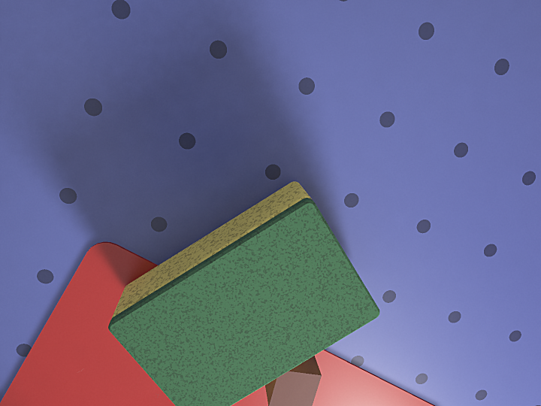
Operator: nearer the camera? the block at <295, 386> or the sponge at <243, 304>
Robot: The sponge
Operator: Estimate how far the sponge at <243, 304> lies from the block at <295, 386> in the physical scene. Round it.
Robot: Approximately 7 cm
Operator: distance camera pixel <319, 29>
Round it.
Robot: Approximately 20 cm
